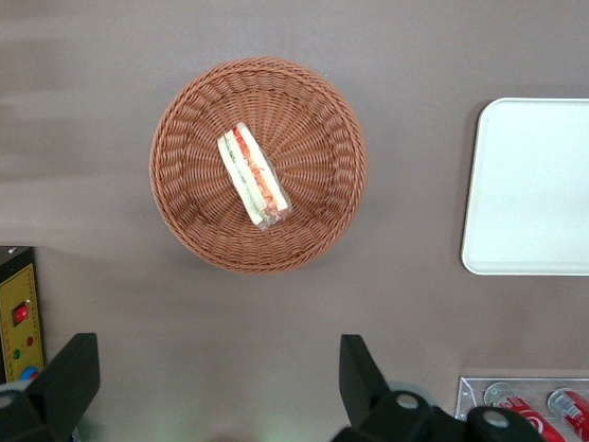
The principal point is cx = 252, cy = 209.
How is the sandwich positioned relative to the gripper's fingertips? Answer with x, y, z in centimetres, where the camera axes are x right, y down, z forward. -> (1.2, -9.6, 35.5)
